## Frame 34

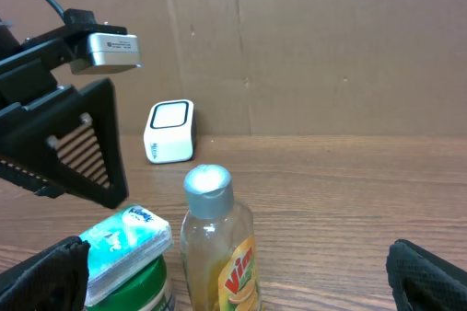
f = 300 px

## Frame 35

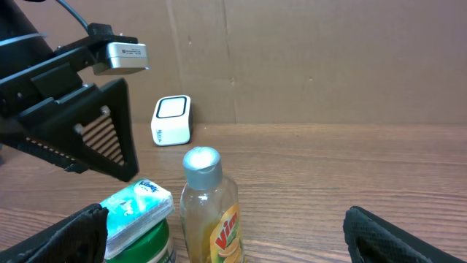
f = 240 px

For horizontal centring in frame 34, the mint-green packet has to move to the right.
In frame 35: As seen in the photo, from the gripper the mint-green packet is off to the left.
